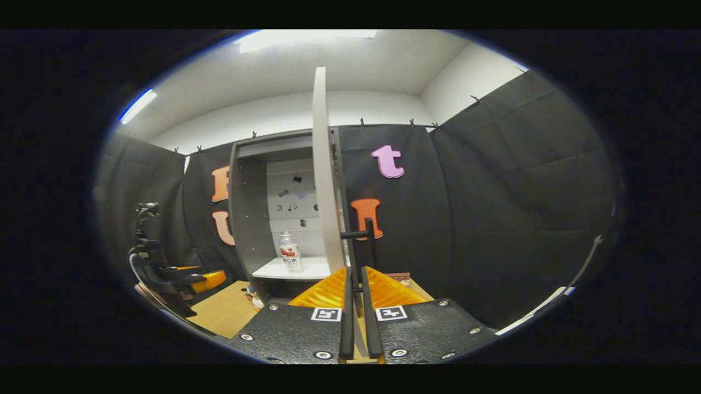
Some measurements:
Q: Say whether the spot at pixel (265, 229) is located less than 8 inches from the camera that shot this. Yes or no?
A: No.
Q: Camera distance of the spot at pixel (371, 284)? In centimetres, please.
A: 10.4 centimetres.
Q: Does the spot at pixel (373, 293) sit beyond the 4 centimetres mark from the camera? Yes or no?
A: Yes.
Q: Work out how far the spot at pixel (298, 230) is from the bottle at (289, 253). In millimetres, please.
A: 159 millimetres.
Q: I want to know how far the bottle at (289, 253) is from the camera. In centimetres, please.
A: 29.2 centimetres.
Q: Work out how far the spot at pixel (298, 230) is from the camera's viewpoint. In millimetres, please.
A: 448 millimetres.
